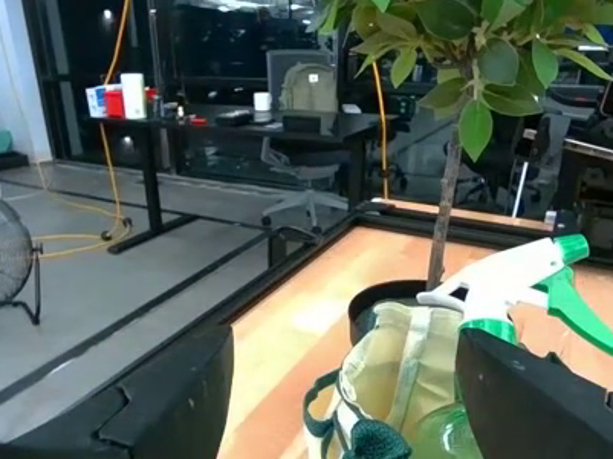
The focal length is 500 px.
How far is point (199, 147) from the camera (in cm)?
416.0
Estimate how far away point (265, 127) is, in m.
2.338
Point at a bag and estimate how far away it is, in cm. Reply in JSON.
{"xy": [309, 95], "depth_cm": 323.0}
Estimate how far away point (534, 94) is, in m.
0.266
